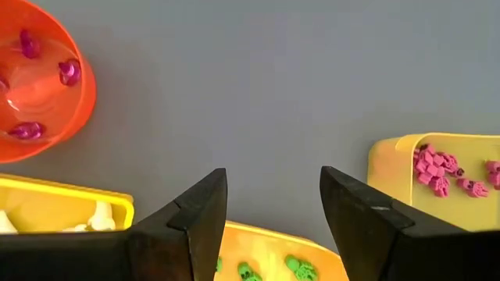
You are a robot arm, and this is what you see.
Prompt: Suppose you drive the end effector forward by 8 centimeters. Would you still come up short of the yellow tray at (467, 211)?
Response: Yes.

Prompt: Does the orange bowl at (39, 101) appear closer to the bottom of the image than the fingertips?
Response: No.

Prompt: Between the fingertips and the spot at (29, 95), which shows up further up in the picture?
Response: The spot at (29, 95).

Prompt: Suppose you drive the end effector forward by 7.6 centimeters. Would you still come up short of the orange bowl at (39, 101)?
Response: Yes.

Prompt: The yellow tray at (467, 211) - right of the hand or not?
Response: Yes.

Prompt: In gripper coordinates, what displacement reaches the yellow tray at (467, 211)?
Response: Right: 23.5 centimeters, then down: 12.0 centimeters, then forward: 14.1 centimeters.

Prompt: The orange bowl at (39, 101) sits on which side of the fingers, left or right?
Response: left

